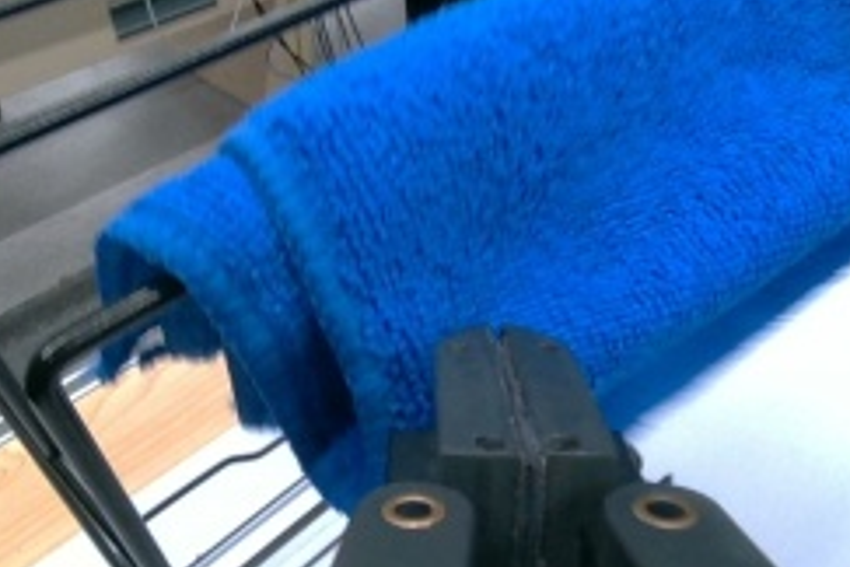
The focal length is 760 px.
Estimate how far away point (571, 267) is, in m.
0.124
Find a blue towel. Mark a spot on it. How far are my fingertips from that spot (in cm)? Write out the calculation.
Where the fingertips would meet: pixel (482, 397), depth ≈ 11.4 cm
Blue towel: pixel (613, 155), depth ≈ 14.3 cm
Forward = object depth − fingertip depth = 14.3 − 11.4 = 2.9 cm
Right of the fingertips ≈ 2.7 cm
Down from the fingertips ≈ -4.3 cm
Straight-line distance = √(forward² + right² + down²) = √(2.9² + 2.7² + (-4.3)²) = 5.8 cm
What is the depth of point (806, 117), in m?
0.156
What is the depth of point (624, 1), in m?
0.145
